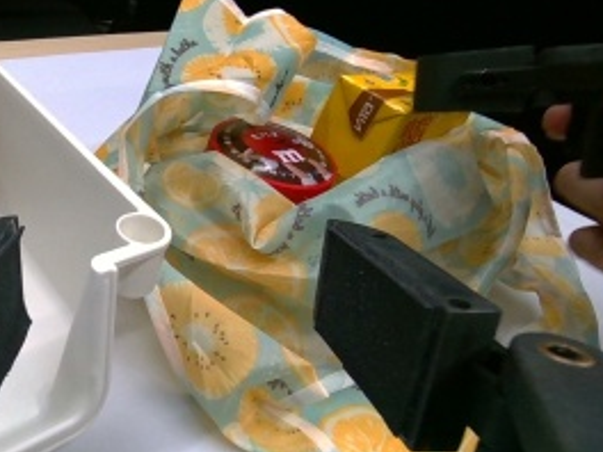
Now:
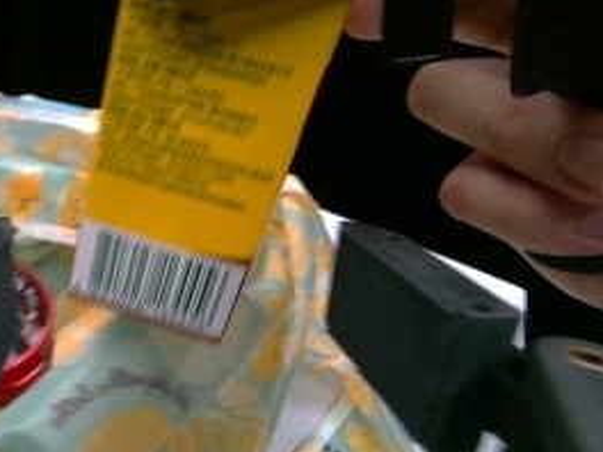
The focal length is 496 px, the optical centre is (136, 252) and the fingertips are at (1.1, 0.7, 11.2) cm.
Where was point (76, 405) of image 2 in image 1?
[369, 197]
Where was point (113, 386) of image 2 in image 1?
[391, 195]
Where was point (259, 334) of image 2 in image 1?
[484, 213]
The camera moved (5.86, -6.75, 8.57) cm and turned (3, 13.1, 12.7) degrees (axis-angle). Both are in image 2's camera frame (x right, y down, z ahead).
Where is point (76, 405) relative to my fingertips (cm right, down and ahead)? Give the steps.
Same point in image 1: (369, 197)
Lens distortion: small
Without the rotation = (369, 197) rotated by (-3, -13.1, -12.7) degrees = (229, 192)
Parallax in y = 192 - 405 = -213 px
Pixels from centre = 192 - 252 = -60 px
Depth = (focal length * move down - pixels from centre * move ahead) / parallax = (496 * (-6.75) - (-60) * 8.57) / (-213) = (-3348 - (-514.2)) / (-213) = -2833.8 / (-213) = 13.3 cm
Right of the camera = (x - centre x) * depth / focal length = (76 - 136) * 13.3 / 496 = -1.6 cm
Down from the camera = (y - centre y) * depth / focal length = (405 - 252) * 13.3 / 496 = 4.1 cm
From the fingertips = (right, down, depth) - fingertips = (-1.6, 4.1, 13.3) - (1.1, 0.7, 11.2) = (-2.7, 3.4, 2.1) cm
Between the fingers? no
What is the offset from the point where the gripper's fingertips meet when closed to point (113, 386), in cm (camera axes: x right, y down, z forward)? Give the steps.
Same point in image 1: (391, 195)
Lens distortion: small
Without the rotation = (391, 195) rotated by (-3, -13.1, -12.7) degrees = (246, 187)
Parallax in y = 187 - 386 = -199 px
Pixels from centre = 187 - 252 = -65 px
Depth = (focal length * move down - pixels from centre * move ahead) / parallax = (496 * (-6.75) - (-65) * 8.57) / (-199) = (-3348 - (-557.05)) / (-199) = -2790.95 / (-199) = 14.0 cm
Right of the camera = (x - centre x) * depth / focal length = (113 - 136) * 14.0 / 496 = -0.6 cm
Down from the camera = (y - centre y) * depth / focal length = (386 - 252) * 14.0 / 496 = 3.8 cm
From the fingertips = (right, down, depth) - fingertips = (-0.6, 3.8, 14.0) - (1.1, 0.7, 11.2) = (-1.7, 3.1, 2.8) cm
Between the fingers? no
